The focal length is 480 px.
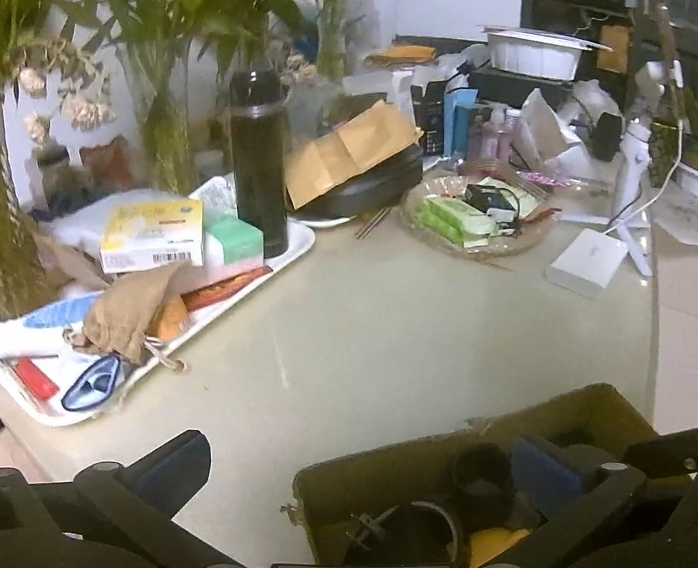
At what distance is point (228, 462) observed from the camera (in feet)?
1.154

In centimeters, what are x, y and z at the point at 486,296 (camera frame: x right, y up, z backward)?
(16.2, -1.3, -54.5)

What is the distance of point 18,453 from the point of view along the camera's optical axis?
0.610 m

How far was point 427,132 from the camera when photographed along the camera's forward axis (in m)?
0.905

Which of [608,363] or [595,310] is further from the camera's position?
[595,310]

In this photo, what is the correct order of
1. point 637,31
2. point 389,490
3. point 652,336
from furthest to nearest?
point 637,31 > point 652,336 > point 389,490

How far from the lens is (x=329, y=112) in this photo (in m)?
0.839

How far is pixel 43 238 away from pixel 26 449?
240 millimetres

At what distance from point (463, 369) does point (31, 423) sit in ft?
1.413

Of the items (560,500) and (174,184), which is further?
(174,184)

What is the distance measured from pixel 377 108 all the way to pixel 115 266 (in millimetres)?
453

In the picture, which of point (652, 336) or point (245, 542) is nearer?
point (245, 542)

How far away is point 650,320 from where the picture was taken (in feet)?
1.641

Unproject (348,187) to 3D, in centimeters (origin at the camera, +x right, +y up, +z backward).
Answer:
(-0.1, 13.4, -65.0)

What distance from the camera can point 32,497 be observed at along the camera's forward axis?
0.229 feet

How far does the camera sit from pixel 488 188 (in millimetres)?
690

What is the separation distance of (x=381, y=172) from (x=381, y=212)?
0.071 metres

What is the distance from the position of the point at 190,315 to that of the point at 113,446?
7.30 inches

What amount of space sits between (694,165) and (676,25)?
780 millimetres

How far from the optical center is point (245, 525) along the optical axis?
0.302m

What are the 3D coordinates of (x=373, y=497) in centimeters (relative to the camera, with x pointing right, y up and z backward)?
(1.6, -13.9, -28.7)

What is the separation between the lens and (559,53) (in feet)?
2.847

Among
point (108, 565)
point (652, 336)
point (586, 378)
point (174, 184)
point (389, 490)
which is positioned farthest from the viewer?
point (174, 184)
